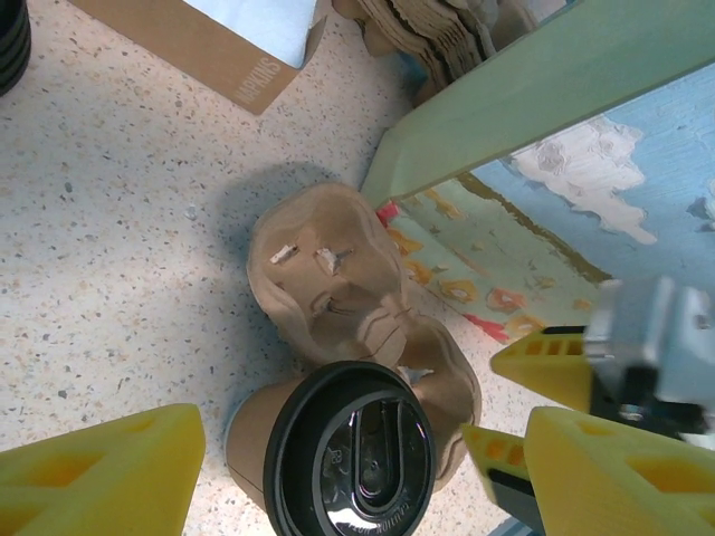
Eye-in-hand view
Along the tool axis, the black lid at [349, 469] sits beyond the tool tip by 53 mm.
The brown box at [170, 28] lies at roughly 243 mm from the camera.
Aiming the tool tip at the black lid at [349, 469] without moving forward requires 6 mm to the left and 82 mm down.
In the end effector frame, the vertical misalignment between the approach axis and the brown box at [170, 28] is 83 mm up.
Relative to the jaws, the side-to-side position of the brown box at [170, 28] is 111 mm to the left.
